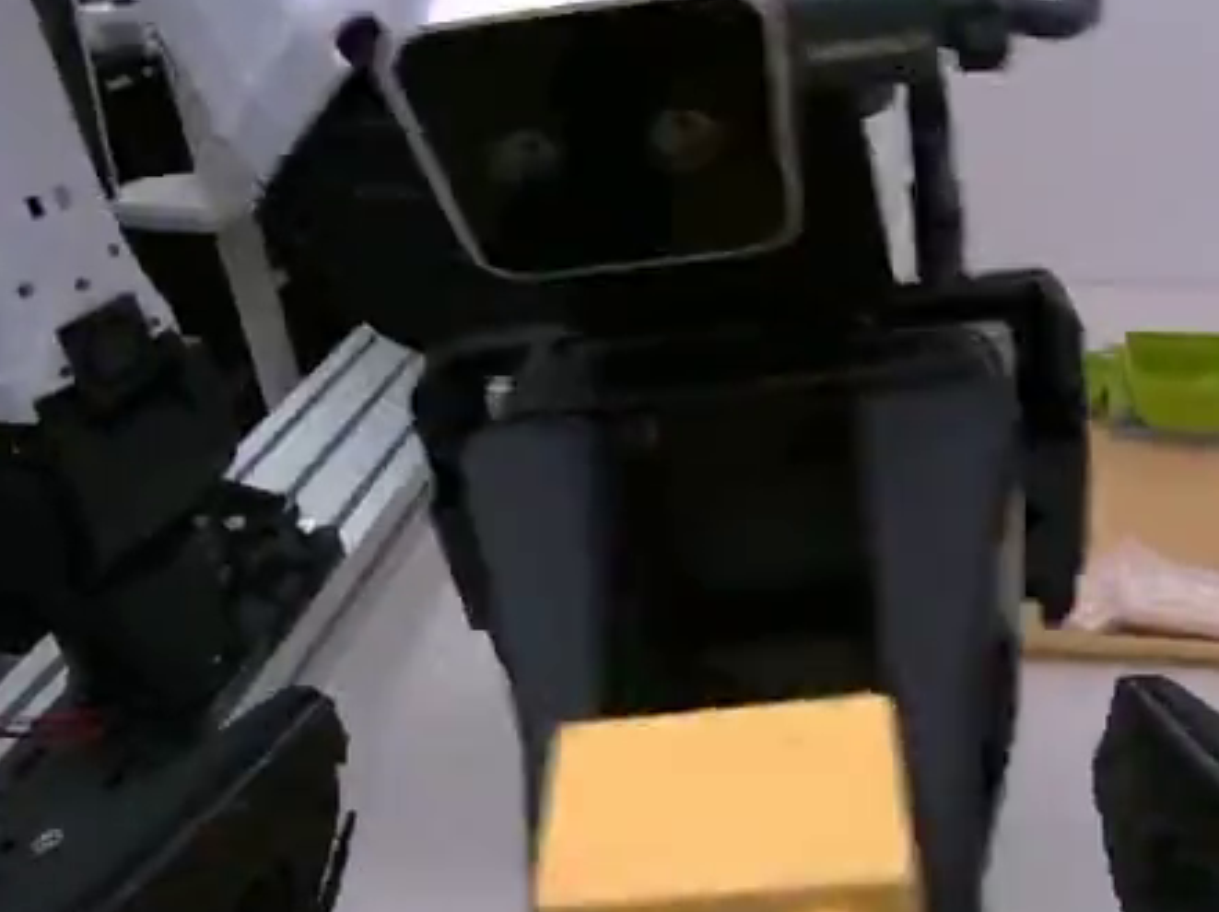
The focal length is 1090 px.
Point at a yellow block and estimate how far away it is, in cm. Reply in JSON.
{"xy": [725, 849], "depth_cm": 8.8}
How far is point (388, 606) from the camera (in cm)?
56.3
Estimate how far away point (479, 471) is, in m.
0.14
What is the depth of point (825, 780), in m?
0.09
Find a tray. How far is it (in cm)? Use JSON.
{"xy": [1187, 498], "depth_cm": 57.7}
